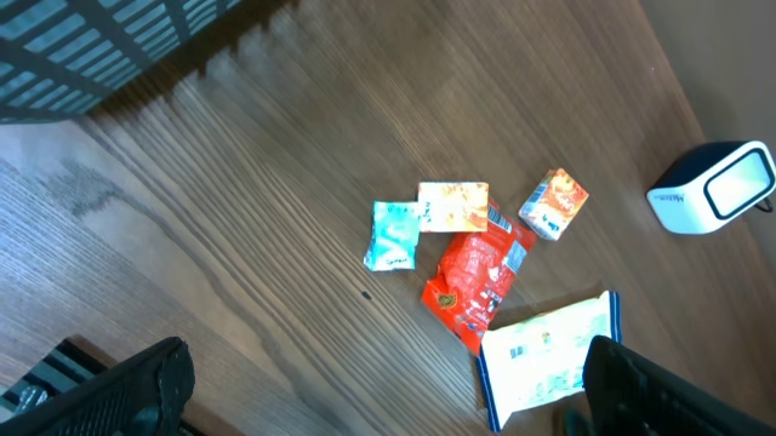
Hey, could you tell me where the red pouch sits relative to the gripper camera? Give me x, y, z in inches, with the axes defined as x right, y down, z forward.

[3.4, 3.0, 16.9]

